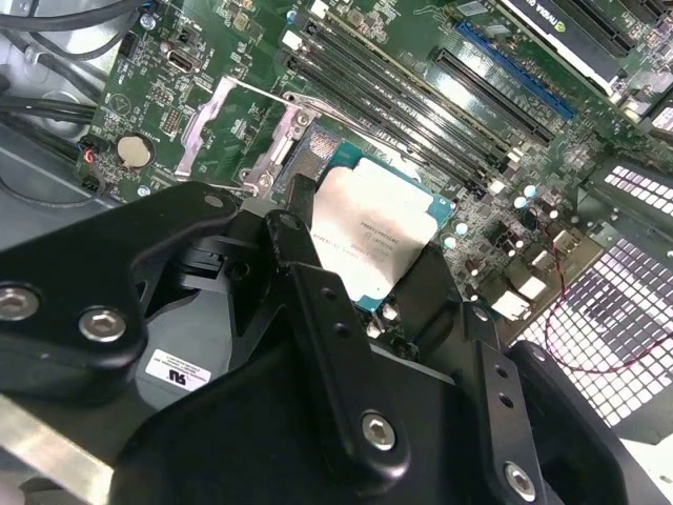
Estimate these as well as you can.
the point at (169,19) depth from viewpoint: 9.1 in
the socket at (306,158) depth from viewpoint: 10.4 in
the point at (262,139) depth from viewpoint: 10.3 in
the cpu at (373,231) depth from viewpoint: 5.7 in
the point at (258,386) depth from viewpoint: 2.7 in
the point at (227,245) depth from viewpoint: 4.0 in
